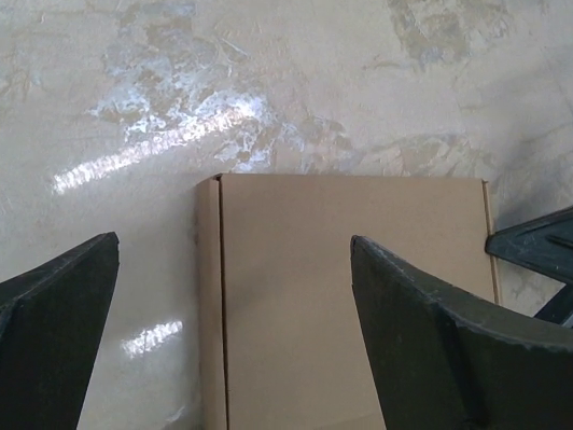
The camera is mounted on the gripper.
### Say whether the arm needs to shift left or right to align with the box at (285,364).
right

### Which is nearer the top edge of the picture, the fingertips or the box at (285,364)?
the fingertips

